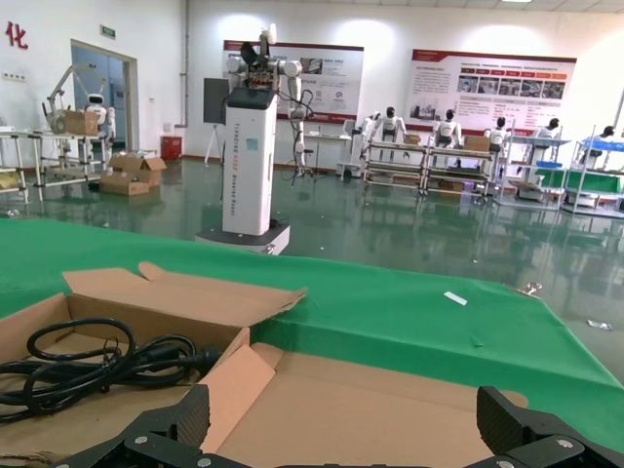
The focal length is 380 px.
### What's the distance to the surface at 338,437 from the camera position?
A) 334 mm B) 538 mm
A

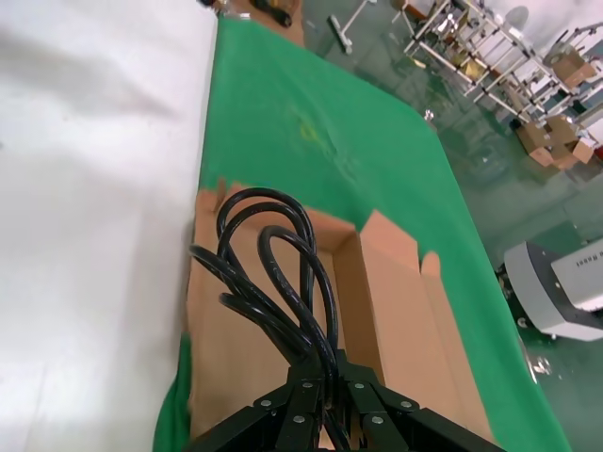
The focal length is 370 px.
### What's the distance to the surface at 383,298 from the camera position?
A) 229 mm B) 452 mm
B

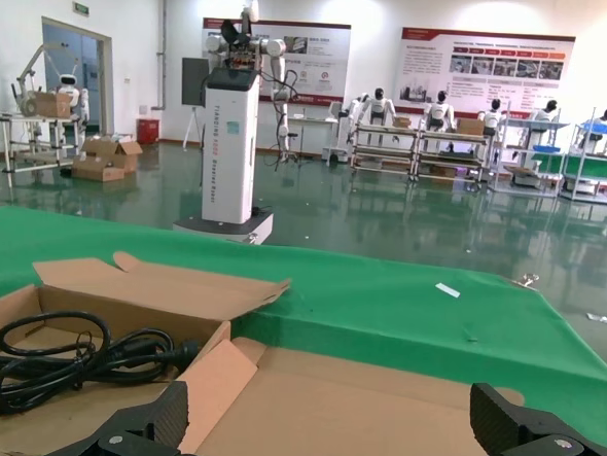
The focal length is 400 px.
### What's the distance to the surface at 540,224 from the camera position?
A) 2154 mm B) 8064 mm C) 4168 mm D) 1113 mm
C

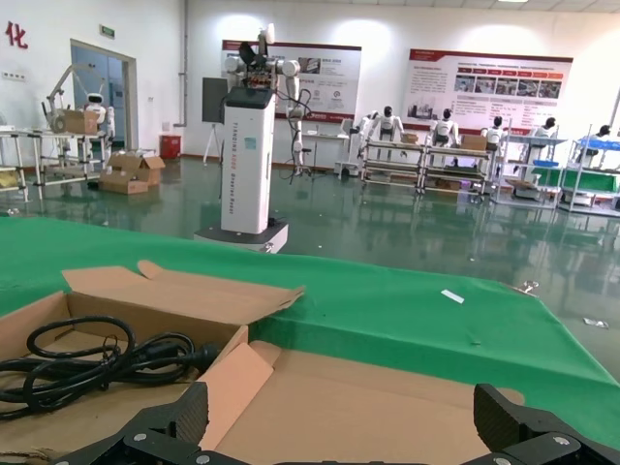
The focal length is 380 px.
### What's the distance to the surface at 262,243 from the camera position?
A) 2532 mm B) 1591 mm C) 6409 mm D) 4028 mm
A

